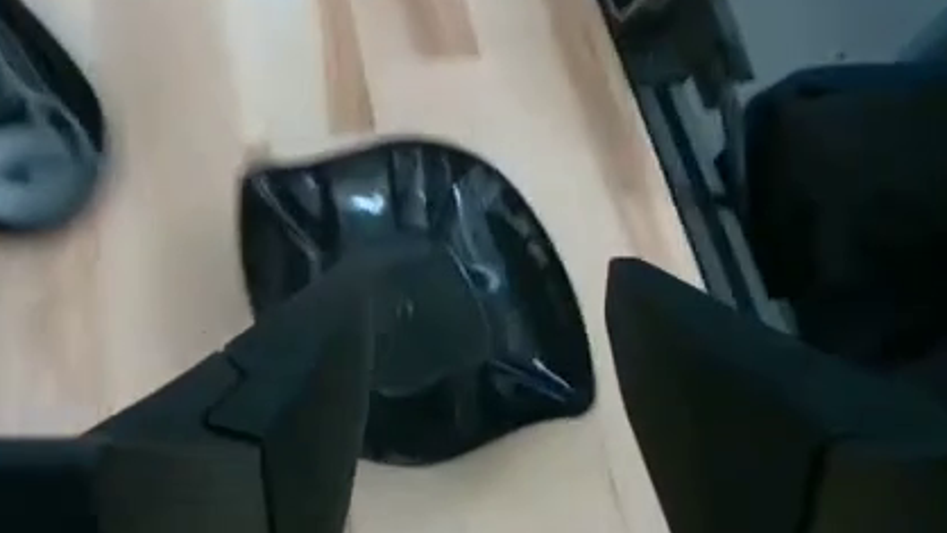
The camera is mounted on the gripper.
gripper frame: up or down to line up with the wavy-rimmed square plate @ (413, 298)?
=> The gripper should go down.
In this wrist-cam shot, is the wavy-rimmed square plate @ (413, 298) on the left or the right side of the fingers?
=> Going by the photo, left.
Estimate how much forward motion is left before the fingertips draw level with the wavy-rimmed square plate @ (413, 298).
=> I'd say 80 mm.
